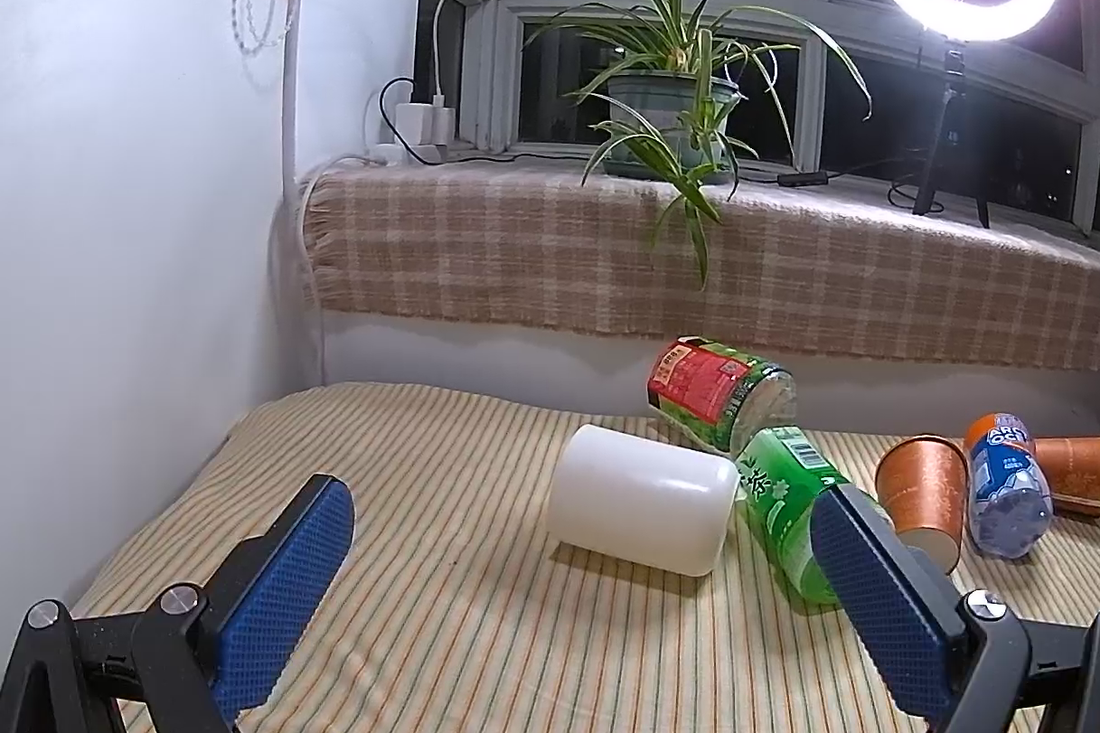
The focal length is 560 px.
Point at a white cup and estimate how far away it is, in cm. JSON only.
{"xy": [637, 499], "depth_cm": 28.4}
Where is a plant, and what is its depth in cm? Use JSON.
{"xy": [653, 38], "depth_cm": 56.1}
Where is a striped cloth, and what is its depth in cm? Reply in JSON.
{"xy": [492, 711], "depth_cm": 20.6}
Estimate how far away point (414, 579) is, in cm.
28.1
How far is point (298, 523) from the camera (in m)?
0.085
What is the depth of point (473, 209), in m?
0.479
